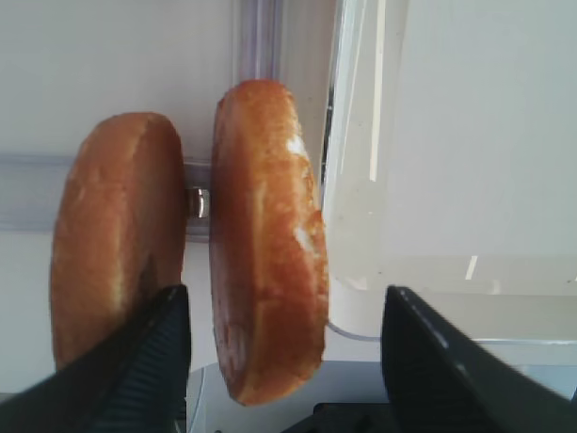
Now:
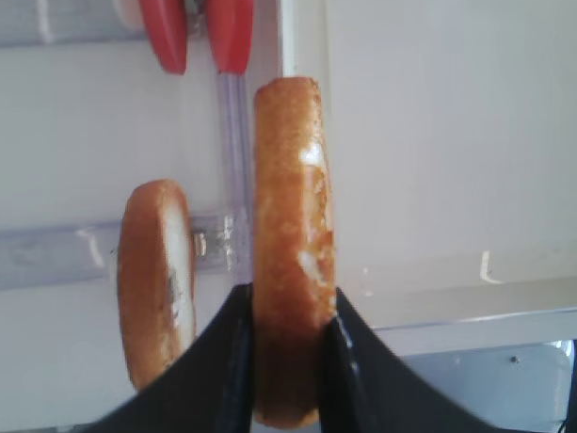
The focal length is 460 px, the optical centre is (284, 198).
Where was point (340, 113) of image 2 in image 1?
[414, 44]
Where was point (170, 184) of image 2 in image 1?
[155, 120]
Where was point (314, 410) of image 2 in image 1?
on the gripper
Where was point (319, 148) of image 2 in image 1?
moved
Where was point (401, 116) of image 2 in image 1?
[499, 60]
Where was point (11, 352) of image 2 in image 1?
out of view
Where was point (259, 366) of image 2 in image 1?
on the gripper
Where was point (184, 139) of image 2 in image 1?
[187, 54]
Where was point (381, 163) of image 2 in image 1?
[457, 124]
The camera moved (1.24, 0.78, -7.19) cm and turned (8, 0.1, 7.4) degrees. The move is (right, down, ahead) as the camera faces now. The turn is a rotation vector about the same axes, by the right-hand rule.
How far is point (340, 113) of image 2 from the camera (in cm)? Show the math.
Same point in image 1: (414, 44)
Lens distortion: small
Corrected for the turn = (414, 44) rotated by (-8, -0.1, -7.4) degrees = (392, 98)
Disparity in x = 392 − 340 = 52 px
Pixels from centre = 392 − 284 = 108 px
Depth = (focal length × move right − pixels from centre × move ahead) ÷ disparity = (460 × 1.24 − 108 × (-7.19)) ÷ 52 = (570.4 − (-776.52)) ÷ 52 = 1346.92 ÷ 52 = 25.9 cm
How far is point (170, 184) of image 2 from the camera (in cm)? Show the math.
Same point in image 1: (155, 120)
Lens distortion: small
Corrected for the turn = (155, 120) rotated by (-8, -0.1, -7.4) degrees = (151, 202)
Disparity in x = 151 − 170 = -19 px
Pixels from centre = 151 − 284 = -133 px
Depth = (focal length × move right − pixels from centre × move ahead) ÷ disparity = (460 × 1.24 − (-133) × (-7.19)) ÷ (-19) = (570.4 − 956.27) ÷ (-19) = -385.87 ÷ (-19) = 20.3 cm
